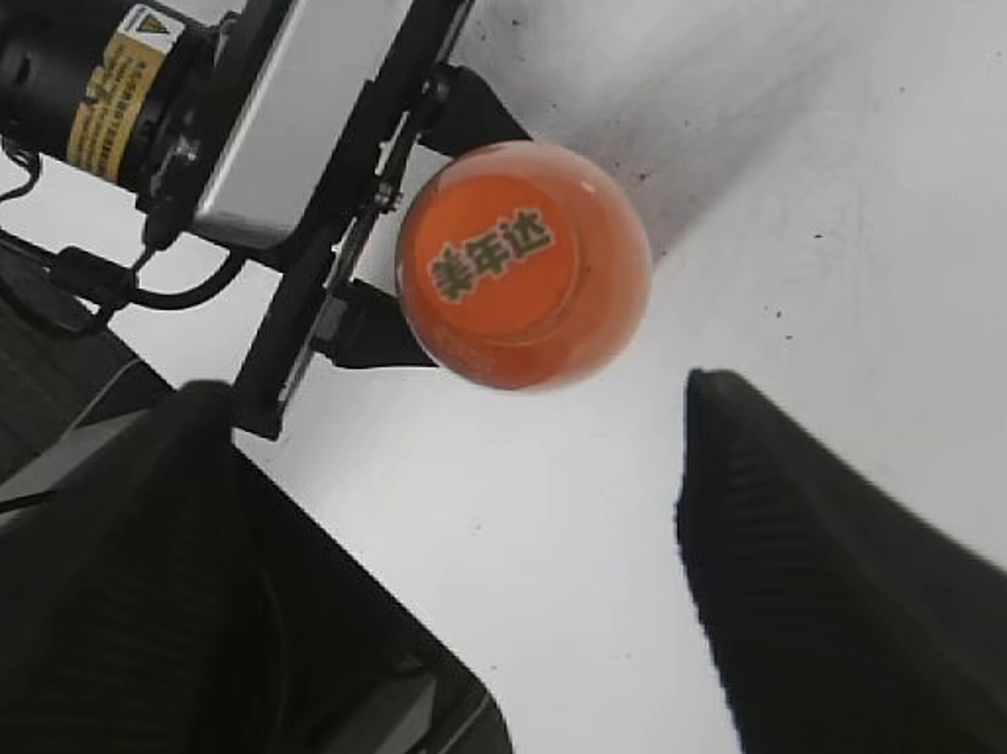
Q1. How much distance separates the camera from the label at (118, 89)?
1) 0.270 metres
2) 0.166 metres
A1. 1)

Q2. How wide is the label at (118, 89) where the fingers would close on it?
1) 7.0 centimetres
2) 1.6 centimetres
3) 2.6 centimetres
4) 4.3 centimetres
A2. 2)

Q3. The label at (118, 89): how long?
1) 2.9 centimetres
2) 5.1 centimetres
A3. 2)

